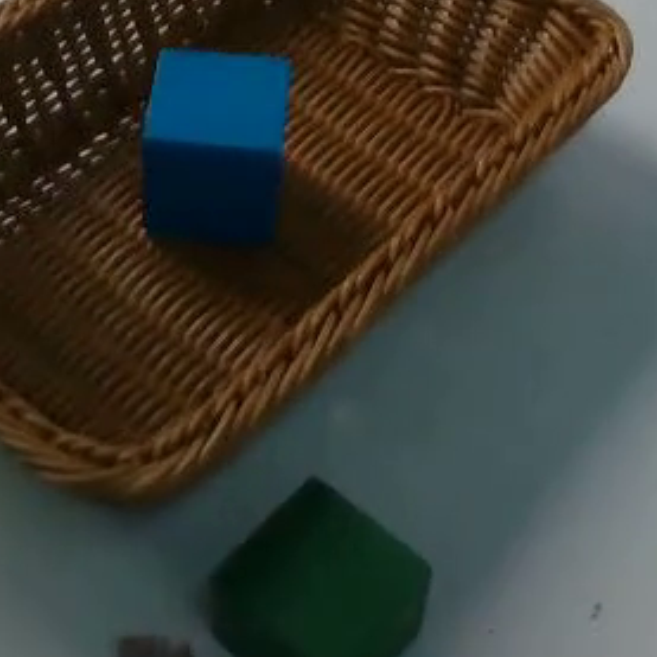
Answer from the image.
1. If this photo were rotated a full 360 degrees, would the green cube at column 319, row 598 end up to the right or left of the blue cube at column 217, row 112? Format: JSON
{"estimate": "right"}
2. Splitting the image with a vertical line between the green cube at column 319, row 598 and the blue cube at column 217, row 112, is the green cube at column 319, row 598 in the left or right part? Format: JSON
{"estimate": "right"}
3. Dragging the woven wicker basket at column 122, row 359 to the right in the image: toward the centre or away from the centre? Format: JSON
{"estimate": "toward the centre"}
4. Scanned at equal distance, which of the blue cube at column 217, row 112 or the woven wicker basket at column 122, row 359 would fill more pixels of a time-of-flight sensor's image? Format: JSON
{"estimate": "the woven wicker basket"}
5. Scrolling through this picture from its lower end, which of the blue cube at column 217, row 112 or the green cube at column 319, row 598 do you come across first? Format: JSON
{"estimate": "the green cube"}
